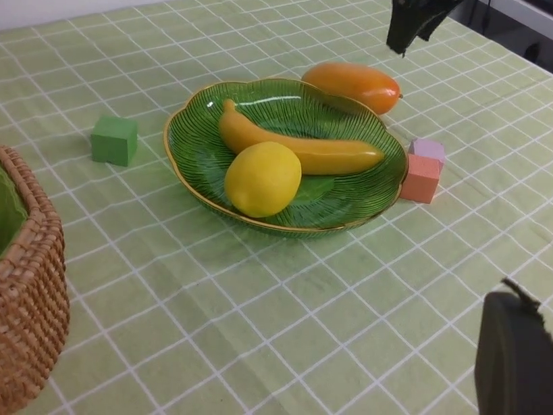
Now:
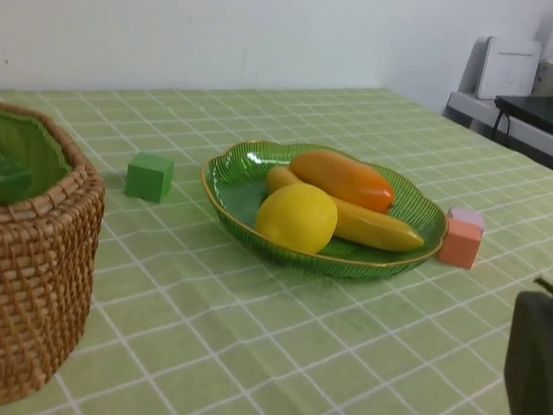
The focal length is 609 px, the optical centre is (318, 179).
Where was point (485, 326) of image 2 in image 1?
[438, 268]
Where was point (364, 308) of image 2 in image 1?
[326, 265]
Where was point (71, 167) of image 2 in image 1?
[26, 212]
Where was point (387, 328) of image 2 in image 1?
[347, 284]
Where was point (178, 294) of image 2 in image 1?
[152, 275]
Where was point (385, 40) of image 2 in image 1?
out of view
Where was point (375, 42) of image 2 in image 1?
out of view
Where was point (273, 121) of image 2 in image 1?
[239, 36]
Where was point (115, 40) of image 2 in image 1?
out of view
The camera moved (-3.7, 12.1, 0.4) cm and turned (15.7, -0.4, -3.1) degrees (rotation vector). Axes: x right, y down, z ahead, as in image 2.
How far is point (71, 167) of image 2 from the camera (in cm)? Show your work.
Match in image 1: (26, 212)
Lens distortion: small
Corrected for the turn = (26, 212) rotated by (-15.7, 0.4, 3.1) degrees = (10, 369)
Shift in y = 369 - 167 = 202 px
Pixels from centre = 369 - 179 = 190 px
Depth = (focal length * move down - pixels from centre * move ahead) / shift = (609 * 12.1 - 190 * 0.4) / 202 = (7368.9 - 76) / 202 = 7292.9 / 202 = 36.1 cm
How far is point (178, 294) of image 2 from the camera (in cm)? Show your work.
Match in image 1: (152, 275)
Lens distortion: small
Corrected for the turn = (152, 275) rotated by (-15.7, 0.4, 3.1) degrees = (133, 448)
Shift in y = 448 - 294 = 154 px
Pixels from centre = 448 - 179 = 269 px
Depth = (focal length * move down - pixels from centre * move ahead) / shift = (609 * 12.1 - 269 * 0.4) / 154 = (7368.9 - 107.6) / 154 = 7261.3 / 154 = 47.2 cm
